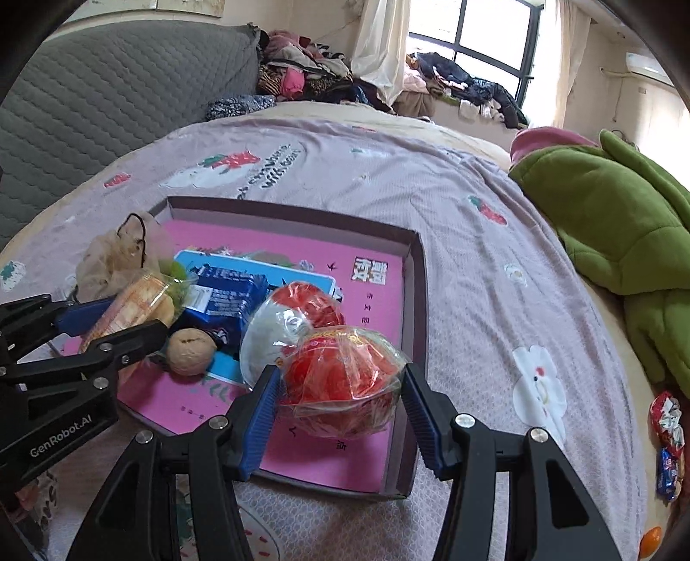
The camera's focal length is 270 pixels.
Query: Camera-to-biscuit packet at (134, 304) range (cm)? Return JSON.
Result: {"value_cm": 12.3}
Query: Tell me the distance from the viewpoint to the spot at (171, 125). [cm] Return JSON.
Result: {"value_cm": 68.8}
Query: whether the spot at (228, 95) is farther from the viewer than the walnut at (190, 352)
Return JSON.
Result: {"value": true}
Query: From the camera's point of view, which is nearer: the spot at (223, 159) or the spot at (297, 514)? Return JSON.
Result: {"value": "spot at (297, 514)"}
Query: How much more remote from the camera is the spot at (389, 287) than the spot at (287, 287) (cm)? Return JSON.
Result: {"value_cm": 7.6}
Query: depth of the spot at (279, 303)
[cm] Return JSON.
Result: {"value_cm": 13.9}
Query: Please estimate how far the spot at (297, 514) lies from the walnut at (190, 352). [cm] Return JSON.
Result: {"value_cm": 11.3}
